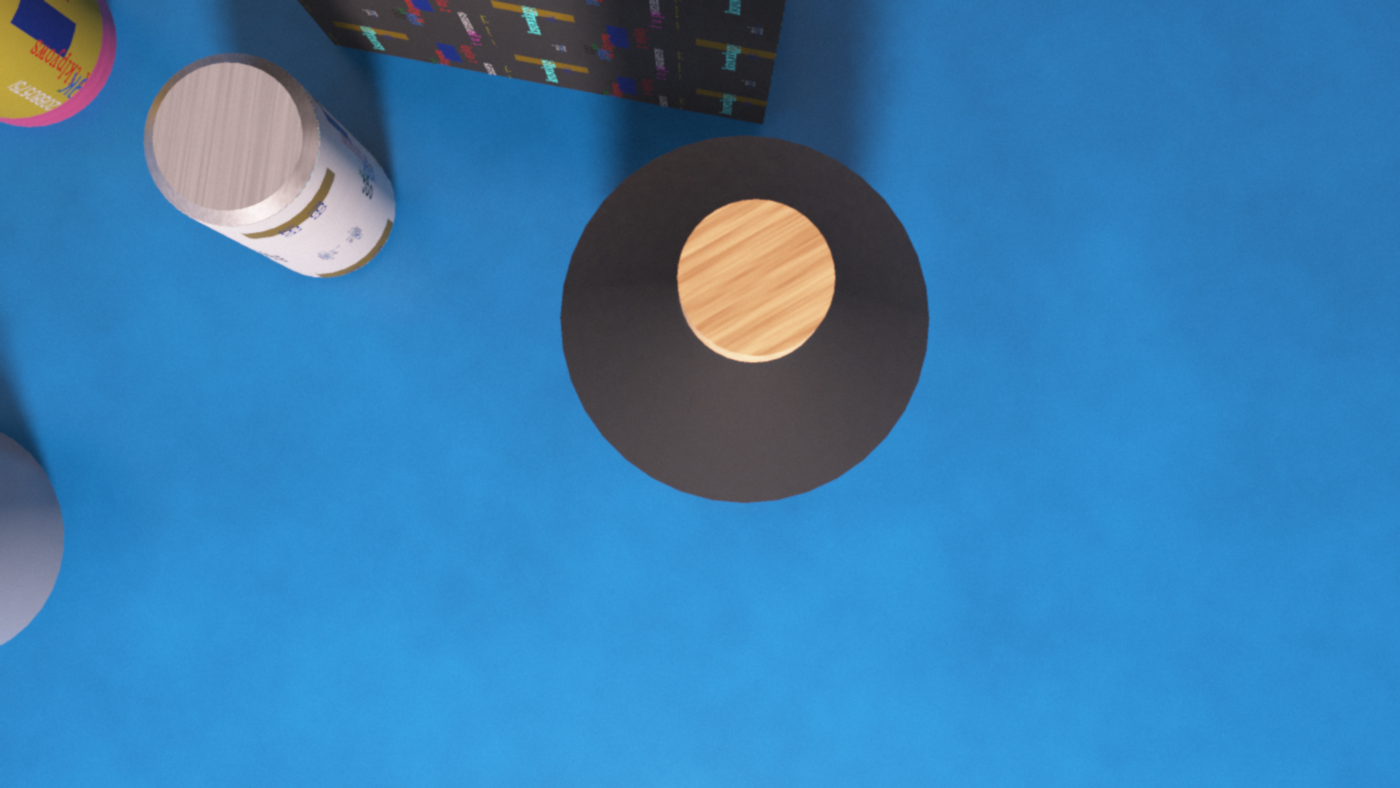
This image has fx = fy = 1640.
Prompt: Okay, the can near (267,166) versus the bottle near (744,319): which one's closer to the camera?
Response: The bottle, it seems.

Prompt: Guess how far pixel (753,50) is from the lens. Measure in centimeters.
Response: Pixel (753,50) sits about 52.5 centimeters away.

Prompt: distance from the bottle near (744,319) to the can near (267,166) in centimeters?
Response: My estimate is 23.3 centimeters.

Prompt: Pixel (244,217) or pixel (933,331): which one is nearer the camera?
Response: Pixel (244,217) is closer to the camera.

